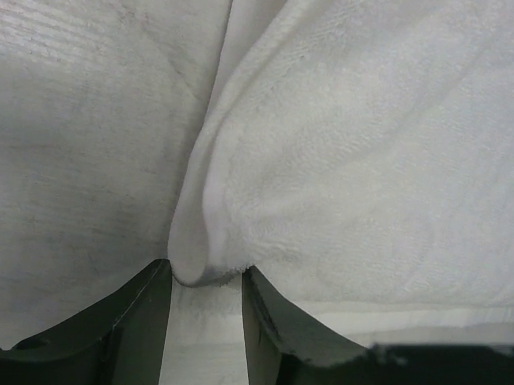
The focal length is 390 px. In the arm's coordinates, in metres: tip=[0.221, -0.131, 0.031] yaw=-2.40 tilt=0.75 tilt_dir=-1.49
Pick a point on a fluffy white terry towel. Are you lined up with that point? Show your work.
Fluffy white terry towel: at (365, 159)
Going straight down, the gripper lands at: (204, 271)
Gap right in the picture ~ 0.075 m
Gap up in the picture ~ 0.039 m
Picture right, in the arm's axes = (cos(yaw), sin(yaw)) = (cos(-2.40), sin(-2.40)) = (-0.737, -0.675)
Picture up, in the arm's axes = (-sin(yaw), cos(yaw)) = (0.675, -0.737)
Move = gap right * picture right + gap up * picture up = 0.075 * (-0.737, -0.675) + 0.039 * (0.675, -0.737) = (-0.029, -0.079) m
Goal = tip + move = (0.221, -0.131) + (-0.029, -0.079) = (0.192, -0.210) m
Length of the move = sqrt((-0.029)**2 + (-0.079)**2) = 0.084 m
Lined up (within 0.02 m)? 0.084 >= 0.02, so no
